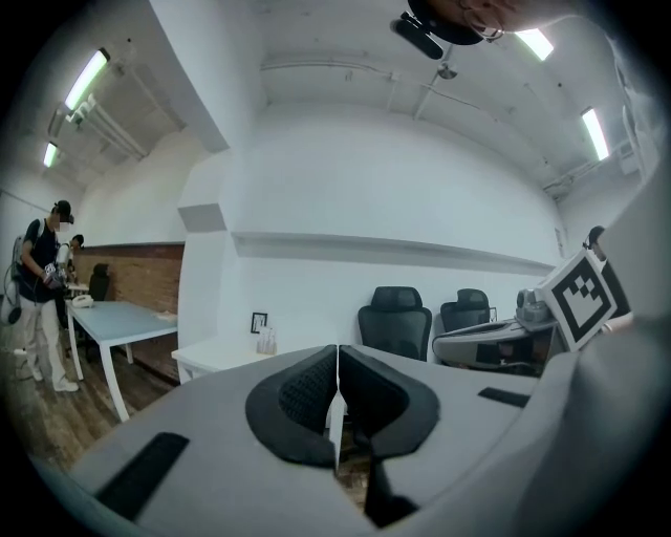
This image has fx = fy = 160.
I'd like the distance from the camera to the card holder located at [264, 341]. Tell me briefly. Around 74.3 cm.
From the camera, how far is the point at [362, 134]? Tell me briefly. Depth: 123.6 cm.
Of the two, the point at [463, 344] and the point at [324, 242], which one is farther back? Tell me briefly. the point at [324, 242]
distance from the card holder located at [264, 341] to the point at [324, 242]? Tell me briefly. It's about 79.8 cm.
